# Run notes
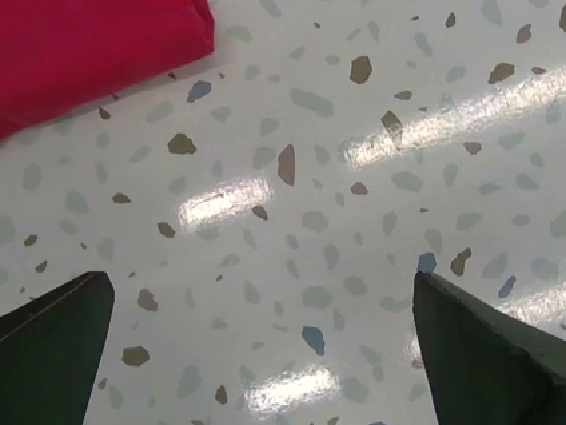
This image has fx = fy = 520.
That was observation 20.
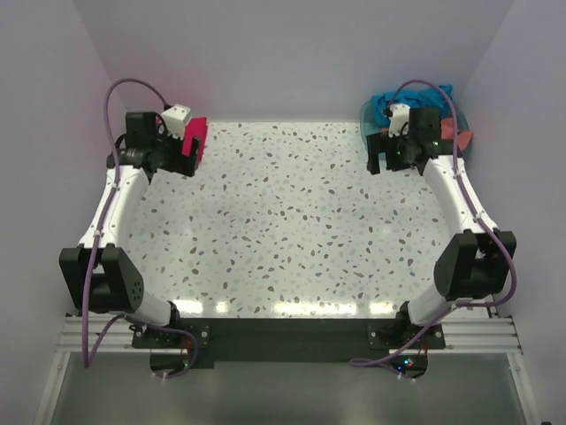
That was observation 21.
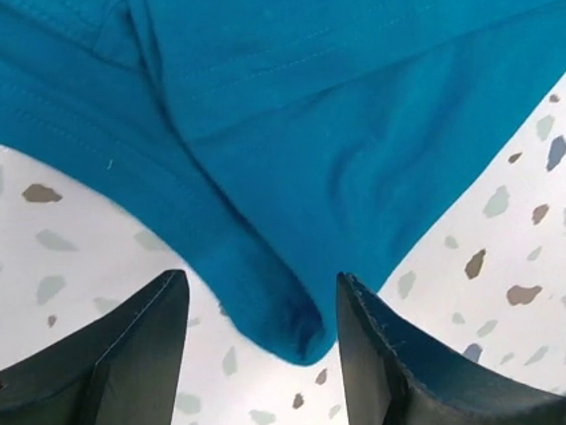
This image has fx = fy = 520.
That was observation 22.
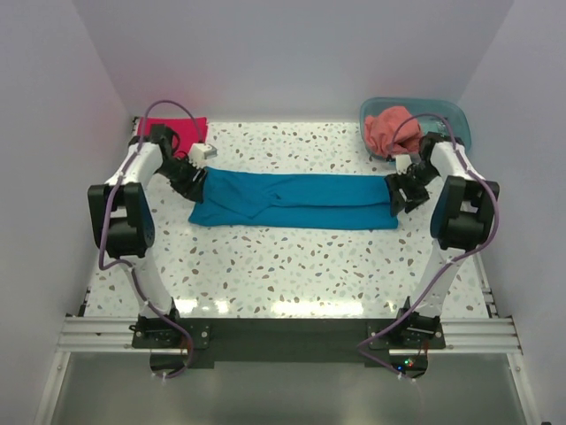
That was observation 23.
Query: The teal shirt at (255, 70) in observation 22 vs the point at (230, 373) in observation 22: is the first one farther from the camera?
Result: No
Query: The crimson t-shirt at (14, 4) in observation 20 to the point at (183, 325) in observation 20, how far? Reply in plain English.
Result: distance from the crimson t-shirt at (14, 4) in observation 20 to the point at (183, 325) in observation 20 is roughly 24.1 centimetres
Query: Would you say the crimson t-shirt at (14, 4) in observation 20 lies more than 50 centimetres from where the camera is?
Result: No
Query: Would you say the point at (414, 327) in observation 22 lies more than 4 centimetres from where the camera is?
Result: Yes
